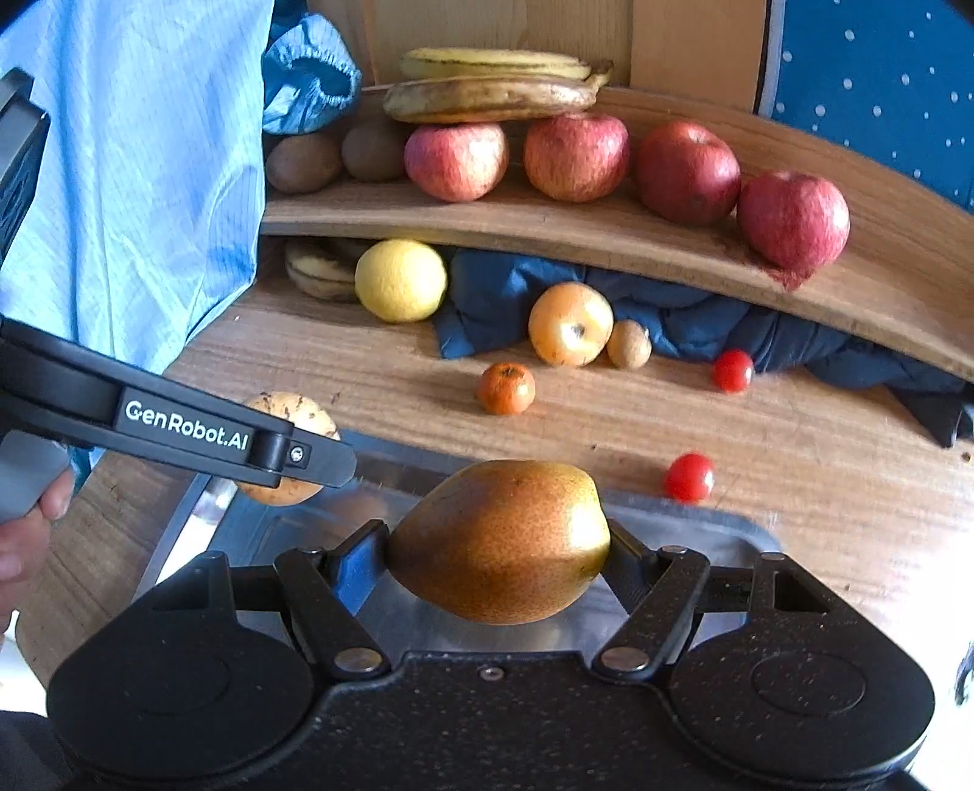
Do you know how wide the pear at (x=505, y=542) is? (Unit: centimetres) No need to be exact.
I'd estimate 6 centimetres.

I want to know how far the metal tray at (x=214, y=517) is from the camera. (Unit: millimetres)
Roughly 214 millimetres from the viewpoint.

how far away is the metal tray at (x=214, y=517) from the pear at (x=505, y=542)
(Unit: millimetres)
Around 191 millimetres, point to point.

